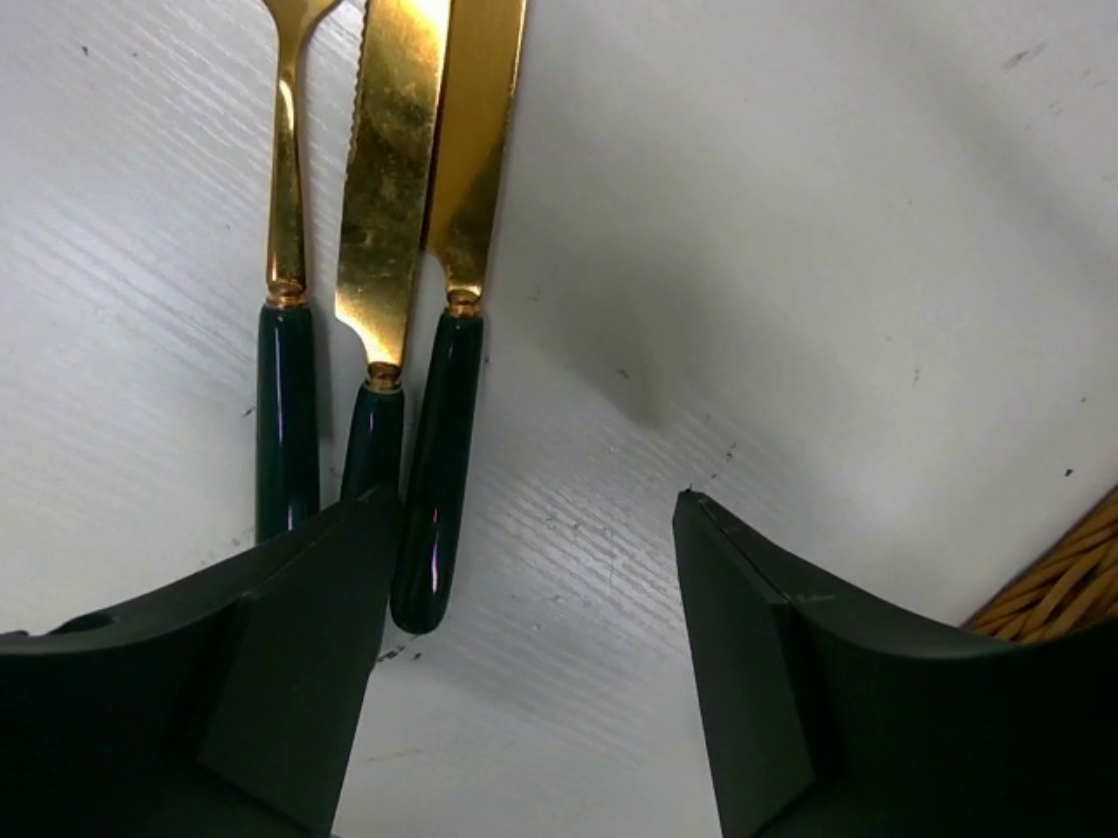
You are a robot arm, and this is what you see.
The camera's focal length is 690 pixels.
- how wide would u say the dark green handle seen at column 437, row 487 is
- 1.2 centimetres.
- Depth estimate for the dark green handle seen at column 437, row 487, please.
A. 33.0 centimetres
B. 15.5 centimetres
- B. 15.5 centimetres
